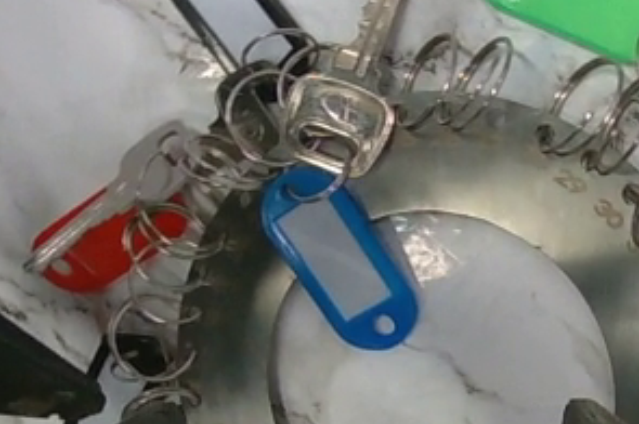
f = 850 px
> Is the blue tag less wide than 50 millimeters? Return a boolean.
true
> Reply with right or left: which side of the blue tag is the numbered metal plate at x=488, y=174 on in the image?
right
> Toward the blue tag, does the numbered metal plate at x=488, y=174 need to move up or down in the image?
down
